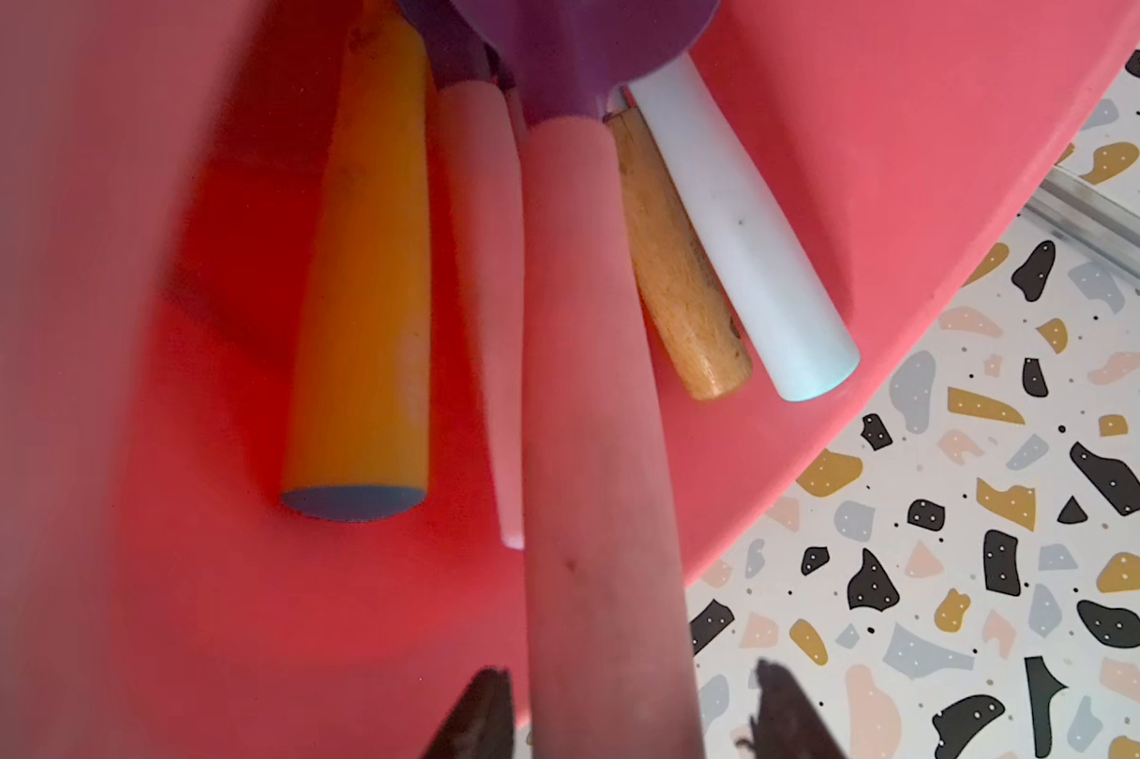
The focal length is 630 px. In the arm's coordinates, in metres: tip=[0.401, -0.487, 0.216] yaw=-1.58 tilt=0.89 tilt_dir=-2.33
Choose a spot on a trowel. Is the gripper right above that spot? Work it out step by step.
Trowel: at (593, 496)
Spot straight below the gripper: (432, 430)
Offset right in the picture: about 0.012 m
Offset up in the picture: about 0.016 m, after correcting for the viewing angle (in raw pixels, the point is below the landing spot)
Picture right, in the arm's axes = (cos(yaw), sin(yaw)) = (cos(-1.58), sin(-1.58)) = (-0.009, -1.000)
Picture up, in the arm's axes = (-sin(yaw), cos(yaw)) = (1.000, -0.009)
Move = offset right * picture right + offset up * picture up = 0.012 * (-0.009, -1.000) + 0.016 * (1.000, -0.009) = (0.016, -0.012) m
Target = tip + move = (0.401, -0.487) + (0.016, -0.012) = (0.417, -0.499) m
Distance to move = sqrt(0.016^2 + (-0.012)^2) = 0.02000 m
Lined up (within 0.02 m)? 0.02000 >= 0.02, so no
